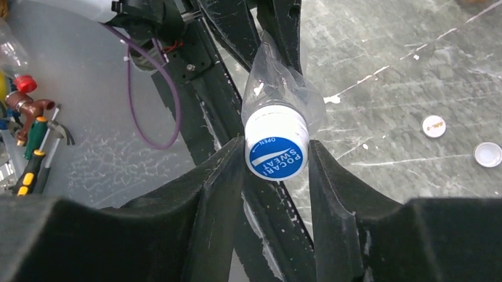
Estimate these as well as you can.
Would the tool's pointing direction hit within 2.4 centimeters of the white cap at [276, 126]? Answer yes or no.
Yes.
